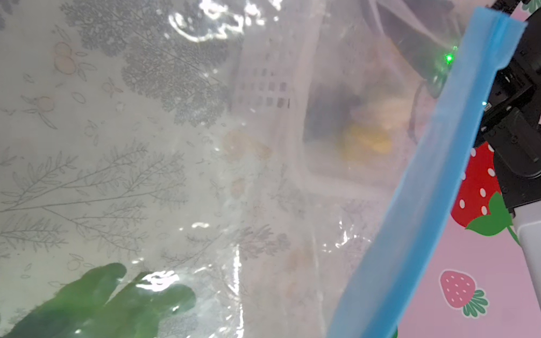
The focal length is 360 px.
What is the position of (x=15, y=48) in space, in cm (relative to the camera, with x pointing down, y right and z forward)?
(-5.9, -13.2, 22.6)

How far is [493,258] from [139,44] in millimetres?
628

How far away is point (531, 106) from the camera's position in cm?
29.1

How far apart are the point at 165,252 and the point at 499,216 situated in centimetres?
57.0

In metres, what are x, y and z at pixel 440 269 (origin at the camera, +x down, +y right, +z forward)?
(0.185, 0.333, 0.648)

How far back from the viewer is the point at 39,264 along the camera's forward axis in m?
0.248

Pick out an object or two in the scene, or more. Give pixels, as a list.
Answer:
- blue strip [435, 174]

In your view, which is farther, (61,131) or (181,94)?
(181,94)

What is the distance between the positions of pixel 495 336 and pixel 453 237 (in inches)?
7.14

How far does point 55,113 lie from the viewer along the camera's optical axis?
24.3 centimetres

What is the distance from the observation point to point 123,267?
290 millimetres

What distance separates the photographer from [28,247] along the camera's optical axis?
24.3cm

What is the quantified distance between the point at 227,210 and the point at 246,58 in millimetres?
132

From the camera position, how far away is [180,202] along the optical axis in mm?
318

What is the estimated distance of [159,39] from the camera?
0.283 meters

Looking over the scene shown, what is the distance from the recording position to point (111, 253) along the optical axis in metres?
0.281
